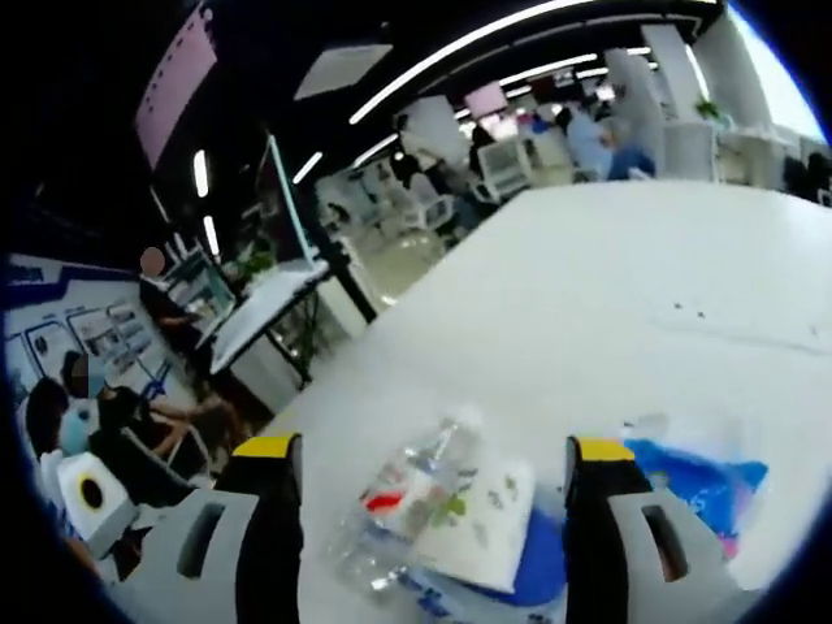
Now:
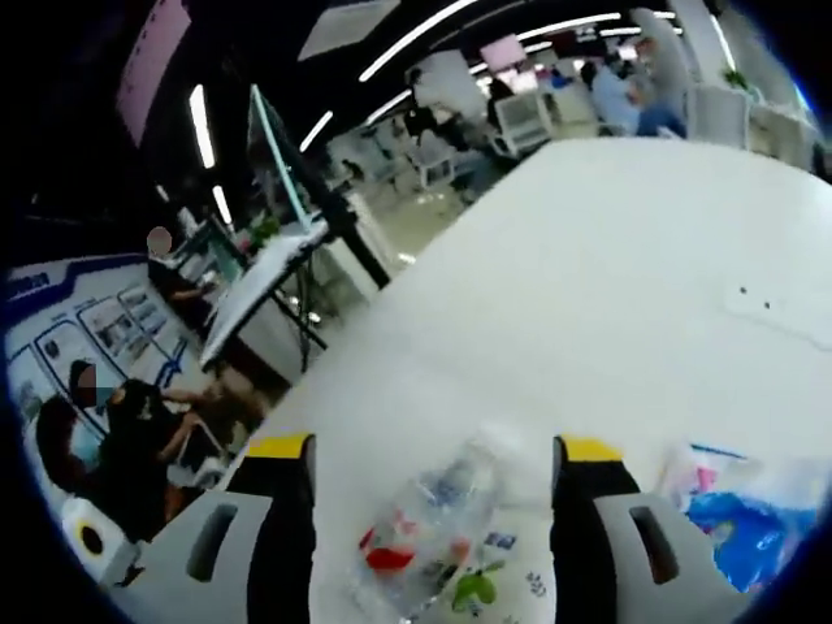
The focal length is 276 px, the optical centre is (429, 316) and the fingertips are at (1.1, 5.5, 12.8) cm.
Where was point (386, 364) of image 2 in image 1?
[378, 380]
